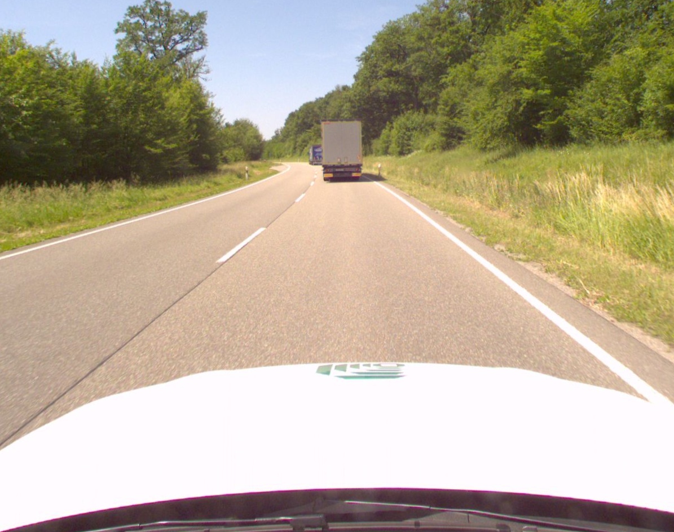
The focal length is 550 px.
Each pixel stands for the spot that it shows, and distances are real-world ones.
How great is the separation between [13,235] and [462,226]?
32.4ft

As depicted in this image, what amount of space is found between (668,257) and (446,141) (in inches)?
1617

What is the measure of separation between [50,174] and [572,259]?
23.5 m

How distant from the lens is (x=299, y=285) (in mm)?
6818

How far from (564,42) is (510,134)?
5.01 m

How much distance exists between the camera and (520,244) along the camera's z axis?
365 inches

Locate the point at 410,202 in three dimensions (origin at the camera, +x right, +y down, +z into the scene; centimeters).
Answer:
(249, -216, 1829)

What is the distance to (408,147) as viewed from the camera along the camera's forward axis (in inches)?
2510

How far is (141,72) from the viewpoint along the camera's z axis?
33.1 meters

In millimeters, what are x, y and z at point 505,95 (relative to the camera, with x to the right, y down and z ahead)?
(8254, -8147, 25330)

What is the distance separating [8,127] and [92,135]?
39.9 ft

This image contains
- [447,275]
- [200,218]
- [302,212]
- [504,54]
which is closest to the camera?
[447,275]

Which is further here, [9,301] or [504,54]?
[504,54]

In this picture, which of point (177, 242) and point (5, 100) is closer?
point (177, 242)

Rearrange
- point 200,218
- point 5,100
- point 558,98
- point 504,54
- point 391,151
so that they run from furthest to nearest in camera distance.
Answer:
1. point 391,151
2. point 504,54
3. point 558,98
4. point 5,100
5. point 200,218

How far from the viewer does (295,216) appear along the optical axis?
49.0ft

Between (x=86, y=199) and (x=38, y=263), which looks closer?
(x=38, y=263)

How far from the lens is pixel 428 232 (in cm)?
1099

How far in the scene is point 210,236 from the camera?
1147 cm

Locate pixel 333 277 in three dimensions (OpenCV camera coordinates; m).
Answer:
(-0.04, 0.11, 7.25)

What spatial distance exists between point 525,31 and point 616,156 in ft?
30.8

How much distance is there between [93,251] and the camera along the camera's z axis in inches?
393

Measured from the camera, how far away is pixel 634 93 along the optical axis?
55.6 feet
